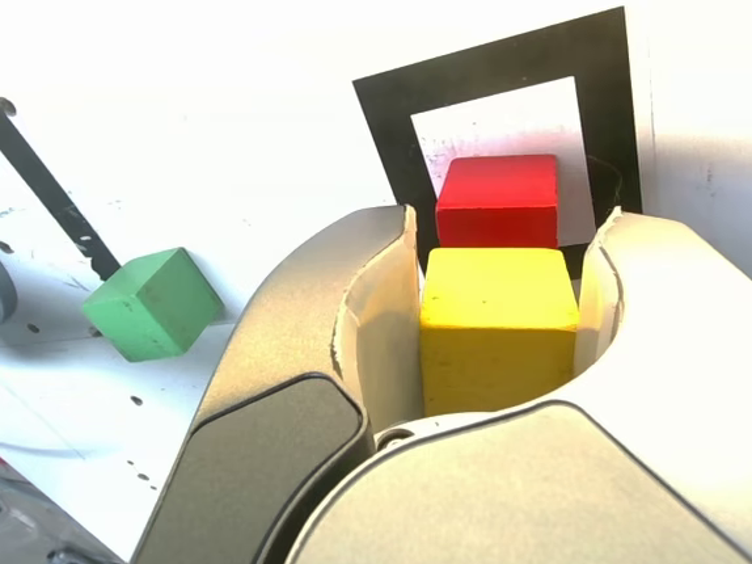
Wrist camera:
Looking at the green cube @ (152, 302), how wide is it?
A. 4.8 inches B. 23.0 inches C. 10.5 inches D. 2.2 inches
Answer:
D. 2.2 inches
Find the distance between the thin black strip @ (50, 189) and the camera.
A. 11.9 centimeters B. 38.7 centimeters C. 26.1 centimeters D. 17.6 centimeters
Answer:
C. 26.1 centimeters
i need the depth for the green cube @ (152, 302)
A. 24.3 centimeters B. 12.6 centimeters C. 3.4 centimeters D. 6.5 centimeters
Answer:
A. 24.3 centimeters
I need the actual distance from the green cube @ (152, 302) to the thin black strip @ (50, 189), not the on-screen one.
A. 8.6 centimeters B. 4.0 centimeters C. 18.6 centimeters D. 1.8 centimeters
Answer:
A. 8.6 centimeters
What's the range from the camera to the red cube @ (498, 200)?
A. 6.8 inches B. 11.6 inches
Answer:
A. 6.8 inches
